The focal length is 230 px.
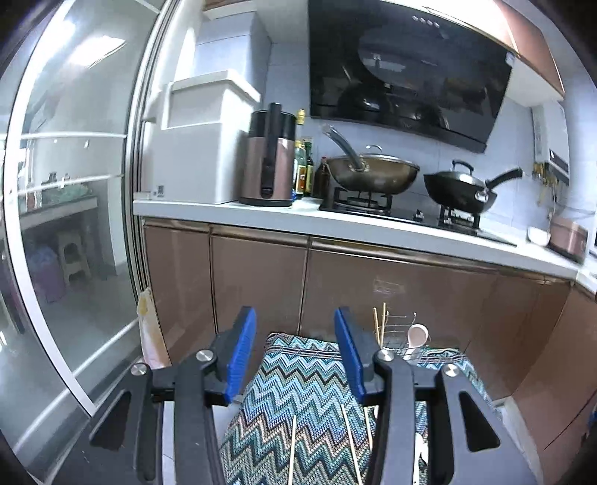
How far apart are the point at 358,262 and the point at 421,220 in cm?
26.4

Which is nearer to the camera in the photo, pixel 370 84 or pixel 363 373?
pixel 363 373

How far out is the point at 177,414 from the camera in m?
0.05

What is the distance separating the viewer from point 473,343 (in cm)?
54.2

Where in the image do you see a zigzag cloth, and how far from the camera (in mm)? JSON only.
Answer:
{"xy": [299, 403], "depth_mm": 392}

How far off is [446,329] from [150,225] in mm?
948

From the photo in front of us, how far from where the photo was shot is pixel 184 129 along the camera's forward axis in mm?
498

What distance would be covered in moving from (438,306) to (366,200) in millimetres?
448

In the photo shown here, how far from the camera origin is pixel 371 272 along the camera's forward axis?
1.728ft

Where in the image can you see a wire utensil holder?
(401, 341)

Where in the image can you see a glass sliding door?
[75, 224]

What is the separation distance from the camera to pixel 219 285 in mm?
615

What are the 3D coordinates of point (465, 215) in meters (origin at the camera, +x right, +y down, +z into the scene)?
(0.688, -0.143, 0.730)

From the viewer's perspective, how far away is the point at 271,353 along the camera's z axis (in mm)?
530

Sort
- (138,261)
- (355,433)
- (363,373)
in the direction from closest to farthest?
(363,373)
(355,433)
(138,261)

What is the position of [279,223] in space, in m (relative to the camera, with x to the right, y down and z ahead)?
(-0.036, -0.064, 0.523)

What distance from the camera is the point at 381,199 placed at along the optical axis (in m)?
0.78

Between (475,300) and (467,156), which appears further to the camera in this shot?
(467,156)

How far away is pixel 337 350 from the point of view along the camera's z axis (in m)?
0.56

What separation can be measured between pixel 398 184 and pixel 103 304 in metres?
1.21
